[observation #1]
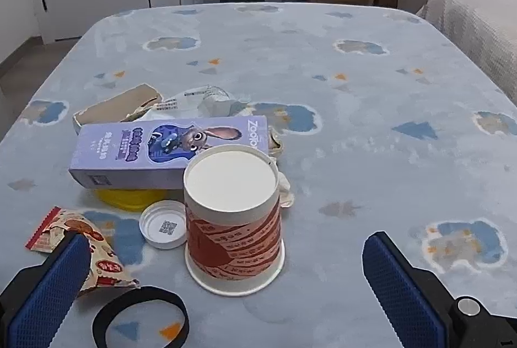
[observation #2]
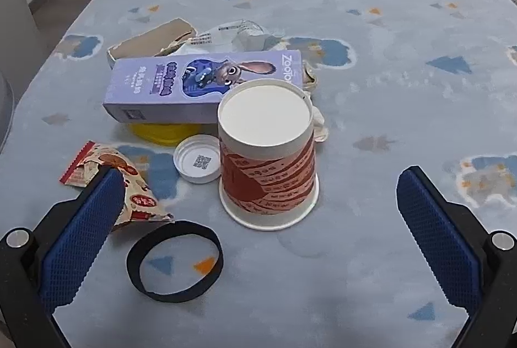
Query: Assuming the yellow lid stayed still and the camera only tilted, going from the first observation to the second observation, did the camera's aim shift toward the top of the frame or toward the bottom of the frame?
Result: toward the bottom of the frame
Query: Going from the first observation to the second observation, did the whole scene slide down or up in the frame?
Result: up
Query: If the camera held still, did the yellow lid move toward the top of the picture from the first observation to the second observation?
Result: yes
